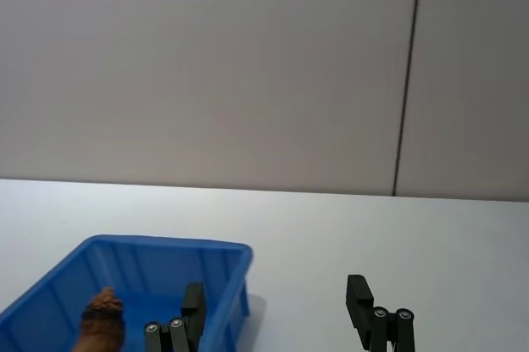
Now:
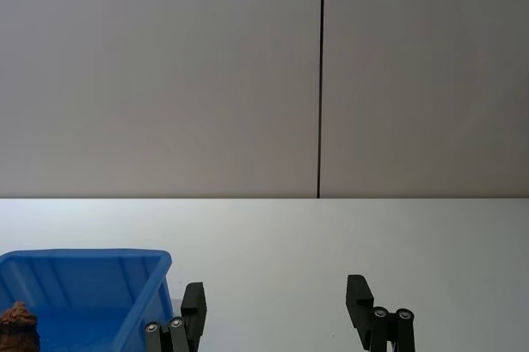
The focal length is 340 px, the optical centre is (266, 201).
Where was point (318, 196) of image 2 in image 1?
[394, 193]
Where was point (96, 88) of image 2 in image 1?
[172, 75]
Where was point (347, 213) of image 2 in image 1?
[430, 213]
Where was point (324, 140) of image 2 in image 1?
[407, 133]
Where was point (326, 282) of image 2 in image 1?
[413, 289]
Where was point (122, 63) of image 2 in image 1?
[199, 50]
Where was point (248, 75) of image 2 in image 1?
[328, 61]
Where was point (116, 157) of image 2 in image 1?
[187, 146]
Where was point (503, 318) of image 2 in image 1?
out of view
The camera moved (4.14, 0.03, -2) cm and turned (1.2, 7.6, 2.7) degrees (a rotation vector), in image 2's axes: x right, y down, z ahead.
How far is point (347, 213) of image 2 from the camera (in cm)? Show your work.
Match in image 1: (430, 213)
Lens distortion: small
Without the rotation = (430, 213) rotated by (-1.2, -7.6, -2.7) degrees = (378, 213)
Shift in x = 378 − 347 = 31 px
Pixels from centre = 378 − 266 = 112 px
Depth = (focal length × move right − pixels from centre × move ahead) / shift = (340 × 4.14 − 112 × (-2)) / 31 = (1407.6 − (-224)) / 31 = 1631.6 / 31 = 52.6 cm
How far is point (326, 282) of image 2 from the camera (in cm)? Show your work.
Match in image 1: (413, 289)
Lens distortion: small
Without the rotation = (413, 289) rotated by (-1.2, -7.6, -2.7) degrees = (367, 287)
Shift in x = 367 − 326 = 41 px
Pixels from centre = 367 − 266 = 101 px
Depth = (focal length × move right − pixels from centre × move ahead) / shift = (340 × 4.14 − 101 × (-2)) / 41 = (1407.6 − (-202)) / 41 = 1609.6 / 41 = 39.3 cm
